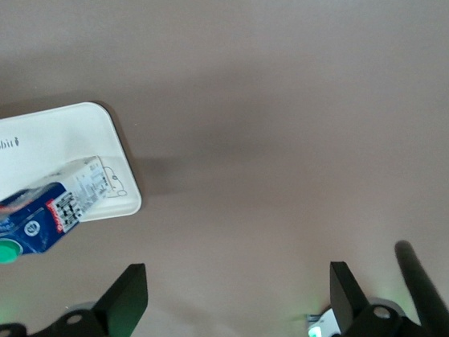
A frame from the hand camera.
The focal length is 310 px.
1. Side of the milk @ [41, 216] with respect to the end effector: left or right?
Hmm, left.
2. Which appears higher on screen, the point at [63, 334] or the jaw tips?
In the picture, the jaw tips appear higher than the point at [63, 334].
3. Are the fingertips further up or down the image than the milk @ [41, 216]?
In the image, the fingertips appear further down.
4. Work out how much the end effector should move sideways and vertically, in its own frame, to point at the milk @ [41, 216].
Go 27.1 cm to the left and 4.9 cm down.
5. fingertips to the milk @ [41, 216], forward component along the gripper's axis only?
Looks like 23.6 cm.
